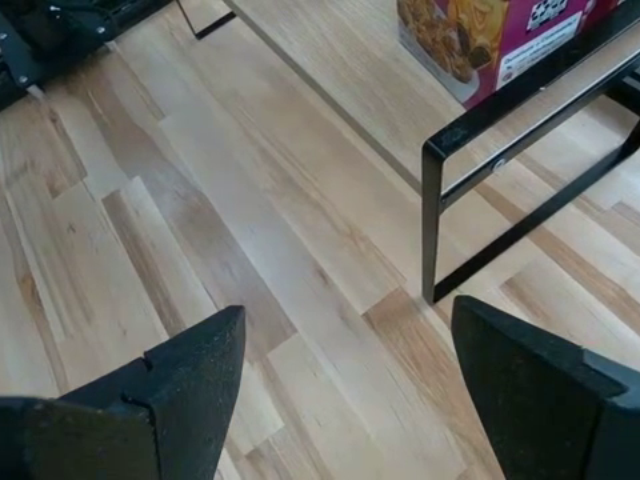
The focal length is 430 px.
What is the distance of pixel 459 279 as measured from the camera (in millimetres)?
319

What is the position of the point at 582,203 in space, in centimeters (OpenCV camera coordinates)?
(19.5, -2.7, 32.6)

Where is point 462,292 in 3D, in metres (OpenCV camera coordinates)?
(0.102, 0.038, 0.314)

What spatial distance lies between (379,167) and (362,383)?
0.181 m

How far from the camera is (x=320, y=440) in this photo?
289 mm

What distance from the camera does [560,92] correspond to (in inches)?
7.49

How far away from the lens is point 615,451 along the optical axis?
0.057 m

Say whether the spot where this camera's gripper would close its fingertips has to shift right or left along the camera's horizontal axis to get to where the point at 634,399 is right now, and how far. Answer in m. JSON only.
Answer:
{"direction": "right", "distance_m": 0.035}

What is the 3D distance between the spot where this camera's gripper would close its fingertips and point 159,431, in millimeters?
59

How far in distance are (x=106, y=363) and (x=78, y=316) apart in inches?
2.16

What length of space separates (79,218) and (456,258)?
353 millimetres

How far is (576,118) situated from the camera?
35.6 cm

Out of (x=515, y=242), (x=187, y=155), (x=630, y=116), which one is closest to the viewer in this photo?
(x=515, y=242)

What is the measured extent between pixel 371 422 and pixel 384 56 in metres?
0.227

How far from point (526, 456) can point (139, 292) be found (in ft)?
1.142

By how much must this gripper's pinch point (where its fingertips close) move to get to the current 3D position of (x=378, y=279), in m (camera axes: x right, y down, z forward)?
(0.037, 0.011, 0.222)

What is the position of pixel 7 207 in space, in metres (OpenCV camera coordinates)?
(-0.330, -0.034, 0.441)

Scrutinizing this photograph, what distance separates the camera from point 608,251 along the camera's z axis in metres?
0.307

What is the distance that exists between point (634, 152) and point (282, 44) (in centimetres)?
27.7

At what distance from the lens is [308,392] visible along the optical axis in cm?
30.5

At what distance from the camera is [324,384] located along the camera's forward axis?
305 millimetres

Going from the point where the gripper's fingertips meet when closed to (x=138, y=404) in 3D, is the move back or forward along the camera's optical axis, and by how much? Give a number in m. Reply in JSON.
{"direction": "back", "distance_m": 0.052}

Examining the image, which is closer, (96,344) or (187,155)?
(96,344)

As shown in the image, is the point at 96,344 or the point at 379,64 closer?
the point at 379,64

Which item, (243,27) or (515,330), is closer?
(515,330)

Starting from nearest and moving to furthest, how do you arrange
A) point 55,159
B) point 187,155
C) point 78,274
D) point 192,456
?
point 192,456 → point 78,274 → point 187,155 → point 55,159

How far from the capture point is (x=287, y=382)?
1.019ft
